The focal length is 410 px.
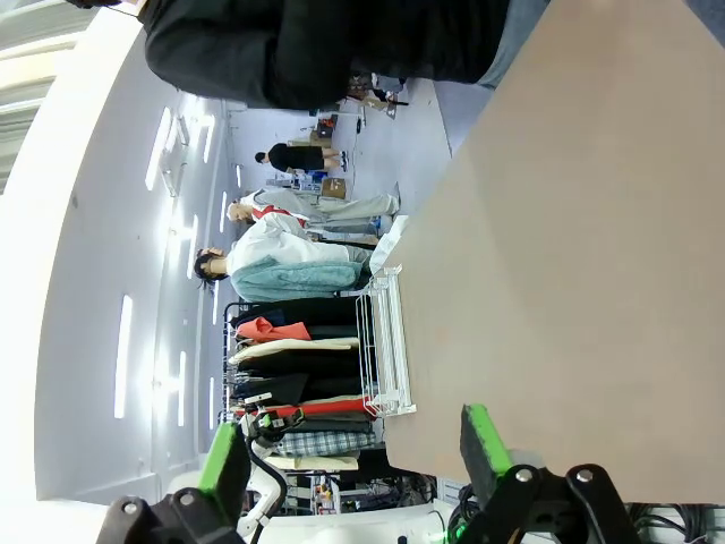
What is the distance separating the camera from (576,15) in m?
0.405

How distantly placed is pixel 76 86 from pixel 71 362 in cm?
195.8

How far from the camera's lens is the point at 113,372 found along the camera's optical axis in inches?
111.75

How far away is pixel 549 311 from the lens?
50.5 centimetres

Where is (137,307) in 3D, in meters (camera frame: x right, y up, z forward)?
(-2.038, -0.249, 3.320)

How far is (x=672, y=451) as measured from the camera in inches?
11.04

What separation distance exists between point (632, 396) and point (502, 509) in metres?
0.368

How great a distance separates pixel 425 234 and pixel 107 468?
10.079 feet

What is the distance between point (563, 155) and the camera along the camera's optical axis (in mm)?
473

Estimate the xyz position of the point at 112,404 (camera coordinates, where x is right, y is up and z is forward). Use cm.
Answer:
(-201.1, -99.5, 276.3)

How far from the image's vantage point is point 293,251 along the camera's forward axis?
78.26 inches

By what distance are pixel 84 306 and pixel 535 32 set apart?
3096 millimetres

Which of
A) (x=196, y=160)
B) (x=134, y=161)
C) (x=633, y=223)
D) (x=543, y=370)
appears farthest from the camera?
(x=196, y=160)

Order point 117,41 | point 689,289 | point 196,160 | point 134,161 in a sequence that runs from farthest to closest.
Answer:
point 196,160
point 134,161
point 117,41
point 689,289

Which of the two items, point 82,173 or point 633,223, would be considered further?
point 82,173

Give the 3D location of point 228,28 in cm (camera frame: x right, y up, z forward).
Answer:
(-22.0, 40.9, 55.7)

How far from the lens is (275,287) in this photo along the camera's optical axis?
1.990 metres

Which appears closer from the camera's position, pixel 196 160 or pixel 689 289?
pixel 689 289

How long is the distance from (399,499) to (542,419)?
12.135 ft

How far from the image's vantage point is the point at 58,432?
6.666 ft

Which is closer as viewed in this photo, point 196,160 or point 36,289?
point 36,289

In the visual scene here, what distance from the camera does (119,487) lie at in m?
2.646

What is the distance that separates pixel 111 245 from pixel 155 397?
1545 millimetres
